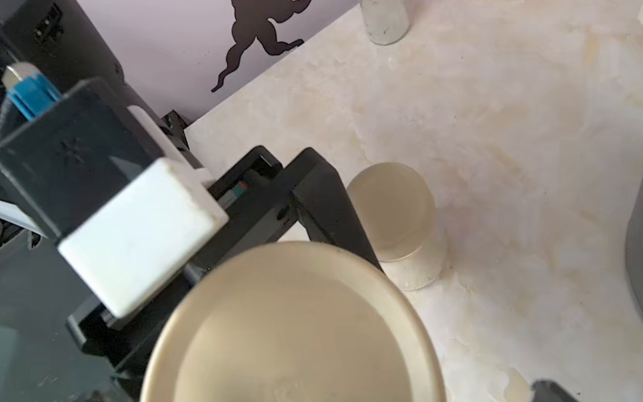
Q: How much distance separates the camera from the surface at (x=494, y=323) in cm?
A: 41.2 cm
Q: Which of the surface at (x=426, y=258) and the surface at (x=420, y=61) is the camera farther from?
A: The surface at (x=420, y=61)
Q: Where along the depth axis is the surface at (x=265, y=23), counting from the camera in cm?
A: 71.6 cm
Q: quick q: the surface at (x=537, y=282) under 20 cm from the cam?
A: No
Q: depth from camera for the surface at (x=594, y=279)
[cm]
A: 39.6 cm
